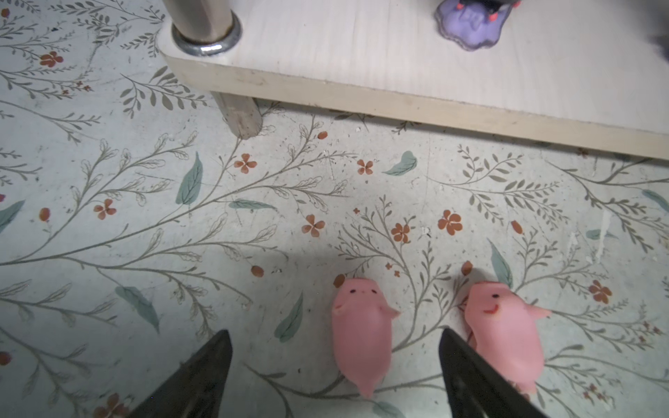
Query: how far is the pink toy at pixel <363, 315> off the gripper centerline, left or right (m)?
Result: right: 0.015
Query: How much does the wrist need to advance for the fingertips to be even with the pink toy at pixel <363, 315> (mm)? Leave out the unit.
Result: 19
